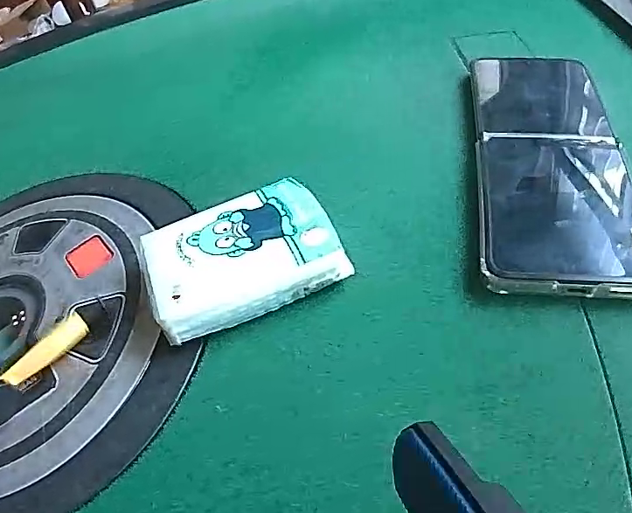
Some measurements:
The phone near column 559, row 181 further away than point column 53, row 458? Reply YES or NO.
YES
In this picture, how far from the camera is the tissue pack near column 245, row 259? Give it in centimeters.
20.6cm
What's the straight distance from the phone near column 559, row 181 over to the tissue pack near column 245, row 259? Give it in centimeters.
14.3cm
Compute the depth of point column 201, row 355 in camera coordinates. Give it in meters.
0.204m
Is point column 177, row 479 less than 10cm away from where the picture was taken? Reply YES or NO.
NO
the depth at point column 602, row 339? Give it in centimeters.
17.7cm
